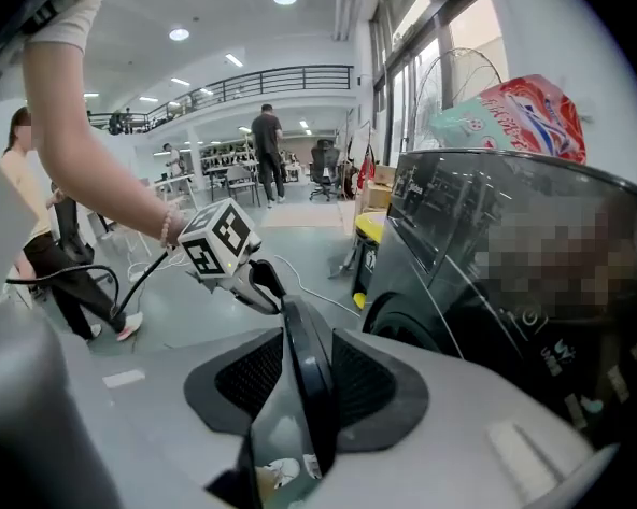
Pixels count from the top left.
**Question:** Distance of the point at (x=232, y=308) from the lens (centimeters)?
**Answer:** Around 92.5 cm.

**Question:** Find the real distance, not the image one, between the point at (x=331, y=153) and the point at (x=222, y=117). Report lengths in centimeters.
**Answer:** About 352.5 cm, straight-line.

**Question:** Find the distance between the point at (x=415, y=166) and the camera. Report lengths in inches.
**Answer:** It's roughly 7.5 in from the lens.

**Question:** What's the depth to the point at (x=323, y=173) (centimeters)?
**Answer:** 276.7 cm, roughly.

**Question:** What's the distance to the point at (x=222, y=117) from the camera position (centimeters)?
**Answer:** Roughly 318.4 cm.

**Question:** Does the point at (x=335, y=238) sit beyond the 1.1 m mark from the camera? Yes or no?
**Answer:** Yes

